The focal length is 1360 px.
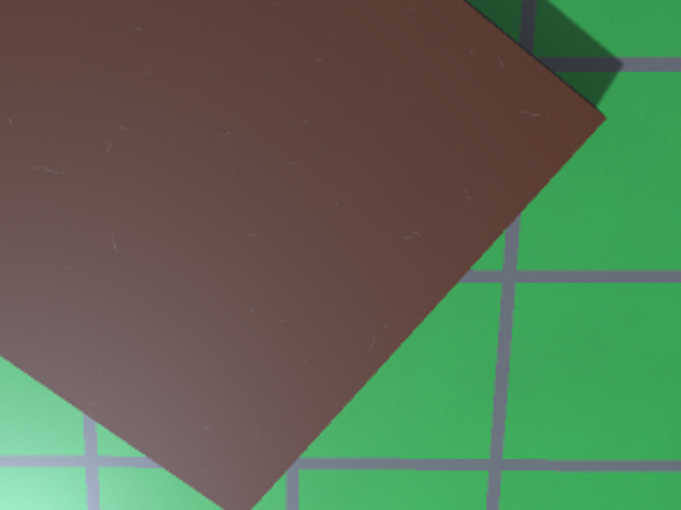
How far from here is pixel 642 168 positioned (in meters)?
0.252

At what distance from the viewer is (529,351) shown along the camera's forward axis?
26.4cm

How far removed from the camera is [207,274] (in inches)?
9.72

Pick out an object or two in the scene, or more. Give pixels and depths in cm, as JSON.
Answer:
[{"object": "tile", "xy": [193, 135], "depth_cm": 23.8}]

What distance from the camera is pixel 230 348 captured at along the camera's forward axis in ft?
0.828
